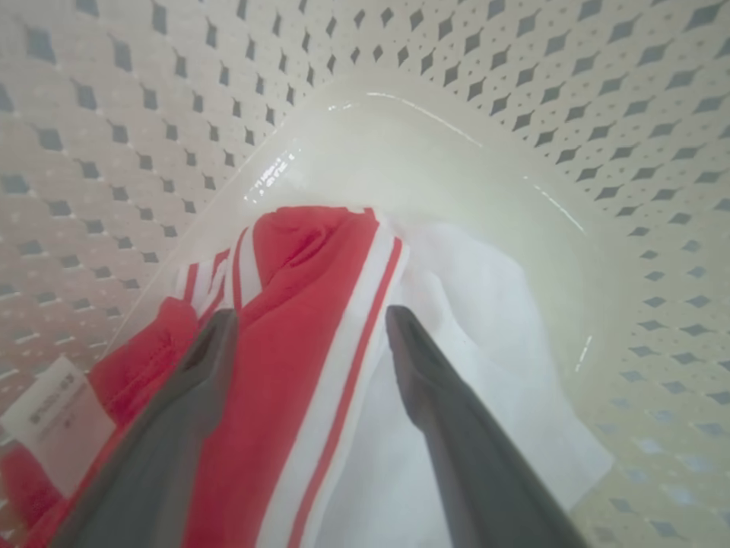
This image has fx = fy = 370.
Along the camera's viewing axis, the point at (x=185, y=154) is 13 cm out.
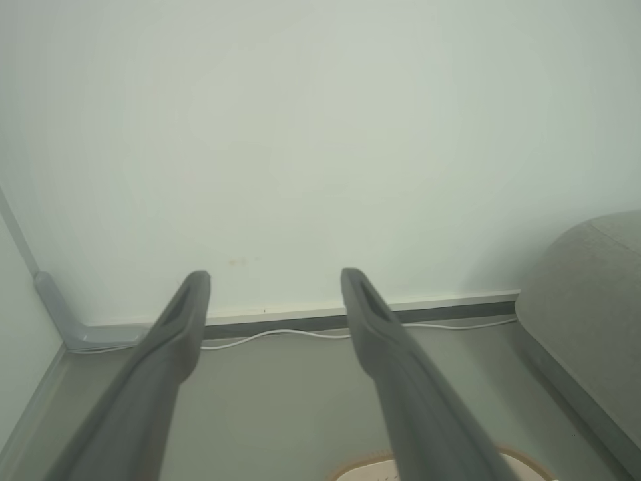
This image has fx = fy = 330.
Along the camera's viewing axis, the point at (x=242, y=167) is 57 cm out.
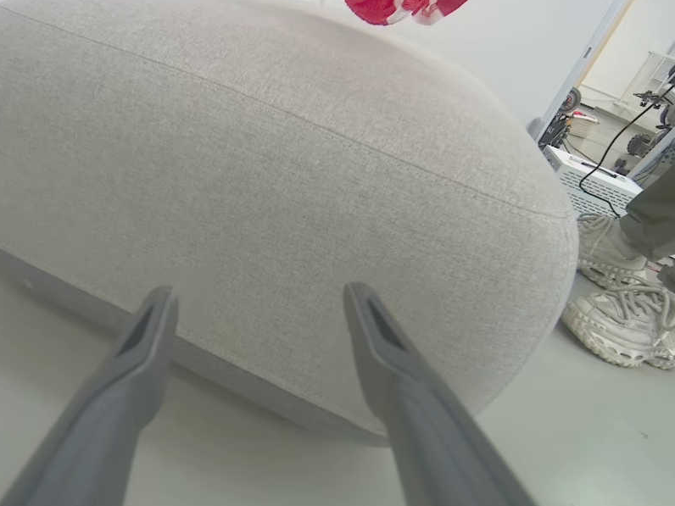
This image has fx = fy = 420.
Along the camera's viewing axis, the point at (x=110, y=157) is 30 cm out.
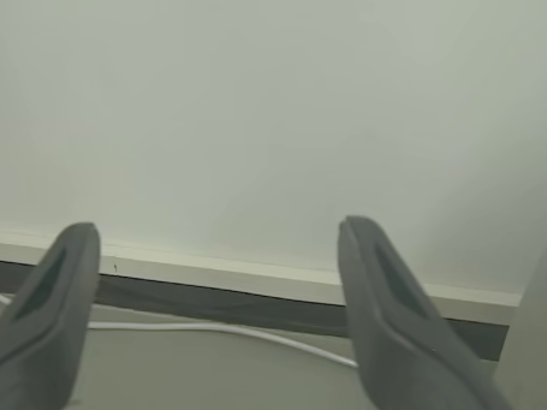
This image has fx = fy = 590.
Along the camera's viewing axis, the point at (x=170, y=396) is 50 cm out.
